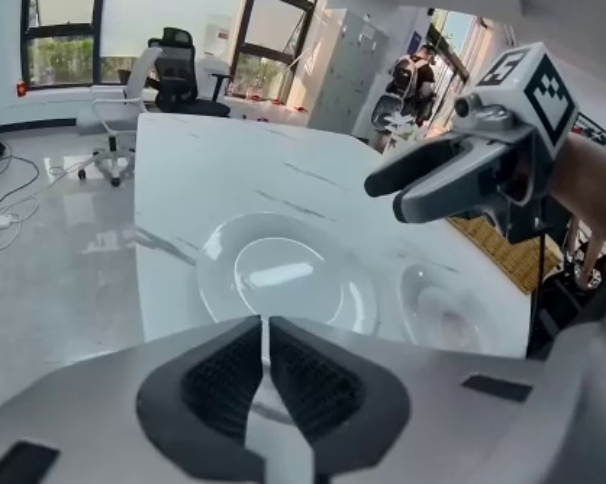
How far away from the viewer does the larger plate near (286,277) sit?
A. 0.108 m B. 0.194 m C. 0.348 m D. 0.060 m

B. 0.194 m

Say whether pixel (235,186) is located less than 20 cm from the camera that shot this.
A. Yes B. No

B. No

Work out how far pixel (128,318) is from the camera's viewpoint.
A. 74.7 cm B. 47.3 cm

A. 74.7 cm

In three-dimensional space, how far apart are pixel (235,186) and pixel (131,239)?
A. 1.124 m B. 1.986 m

A. 1.124 m

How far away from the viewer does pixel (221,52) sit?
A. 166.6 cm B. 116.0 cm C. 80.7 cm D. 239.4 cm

A. 166.6 cm

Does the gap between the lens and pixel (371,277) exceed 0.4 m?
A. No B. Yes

A. No

